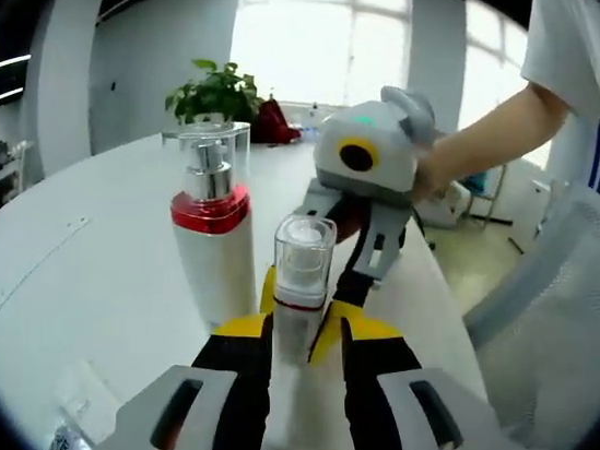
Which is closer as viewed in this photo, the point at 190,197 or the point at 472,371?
the point at 190,197

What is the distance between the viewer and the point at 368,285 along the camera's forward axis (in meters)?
0.148

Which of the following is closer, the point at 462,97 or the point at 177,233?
the point at 177,233

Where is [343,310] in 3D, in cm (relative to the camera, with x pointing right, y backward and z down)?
(2.8, -14.2, 5.6)

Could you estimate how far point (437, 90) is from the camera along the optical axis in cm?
175.6

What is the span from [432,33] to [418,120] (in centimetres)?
261.7

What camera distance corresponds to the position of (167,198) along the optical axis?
40.0cm

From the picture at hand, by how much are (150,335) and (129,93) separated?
3.237 metres

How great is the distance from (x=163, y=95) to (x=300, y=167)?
2.489 meters

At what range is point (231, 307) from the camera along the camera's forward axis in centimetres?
13.6

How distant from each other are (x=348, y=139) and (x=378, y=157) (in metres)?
0.022

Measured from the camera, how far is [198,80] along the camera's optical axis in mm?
1951

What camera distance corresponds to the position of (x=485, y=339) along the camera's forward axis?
166mm

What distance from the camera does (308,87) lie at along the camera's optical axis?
79.09 inches

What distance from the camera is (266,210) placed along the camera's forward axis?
1.273 ft

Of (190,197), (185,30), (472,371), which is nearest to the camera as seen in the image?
(190,197)

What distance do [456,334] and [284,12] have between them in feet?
8.791

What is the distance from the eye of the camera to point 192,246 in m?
0.110

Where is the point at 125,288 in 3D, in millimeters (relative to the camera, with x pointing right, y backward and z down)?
(-197, -199, 75)

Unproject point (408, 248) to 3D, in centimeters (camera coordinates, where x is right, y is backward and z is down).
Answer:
(16.0, -31.7, 3.7)

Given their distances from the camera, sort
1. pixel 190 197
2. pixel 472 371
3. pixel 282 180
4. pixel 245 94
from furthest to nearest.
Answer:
pixel 245 94
pixel 282 180
pixel 472 371
pixel 190 197

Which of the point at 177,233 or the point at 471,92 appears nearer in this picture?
the point at 177,233

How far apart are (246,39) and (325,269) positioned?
2602 mm
